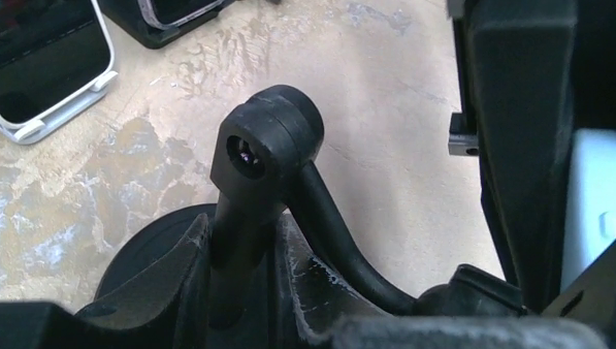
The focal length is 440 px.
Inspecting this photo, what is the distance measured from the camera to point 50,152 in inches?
9.27

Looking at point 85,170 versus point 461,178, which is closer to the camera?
point 85,170

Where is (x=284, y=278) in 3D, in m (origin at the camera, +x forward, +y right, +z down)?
(0.094, -0.005, 0.022)

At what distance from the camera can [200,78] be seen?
0.289 metres

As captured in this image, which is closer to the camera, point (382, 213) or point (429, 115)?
point (382, 213)

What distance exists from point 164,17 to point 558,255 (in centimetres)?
24.9

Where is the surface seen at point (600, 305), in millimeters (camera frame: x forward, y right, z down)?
(78, 48, 21)

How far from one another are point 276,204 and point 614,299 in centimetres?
7.2

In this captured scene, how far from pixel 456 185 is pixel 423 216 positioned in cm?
3.7

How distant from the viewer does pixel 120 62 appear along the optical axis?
0.922 ft

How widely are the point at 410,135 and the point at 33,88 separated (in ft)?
0.752

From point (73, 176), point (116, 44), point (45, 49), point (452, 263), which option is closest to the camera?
point (45, 49)

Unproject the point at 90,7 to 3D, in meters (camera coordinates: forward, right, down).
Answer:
(0.223, -0.117, -0.089)

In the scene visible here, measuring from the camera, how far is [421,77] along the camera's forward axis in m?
0.341

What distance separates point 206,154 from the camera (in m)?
0.259

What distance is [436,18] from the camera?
0.389 m

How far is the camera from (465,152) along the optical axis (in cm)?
18.7

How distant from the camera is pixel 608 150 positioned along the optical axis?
0.113 metres

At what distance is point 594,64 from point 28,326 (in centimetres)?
12.5

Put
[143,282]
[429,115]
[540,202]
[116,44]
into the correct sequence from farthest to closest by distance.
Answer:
[429,115], [116,44], [540,202], [143,282]

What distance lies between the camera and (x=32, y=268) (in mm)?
202

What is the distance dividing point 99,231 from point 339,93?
18.0cm

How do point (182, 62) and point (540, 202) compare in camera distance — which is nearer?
point (540, 202)
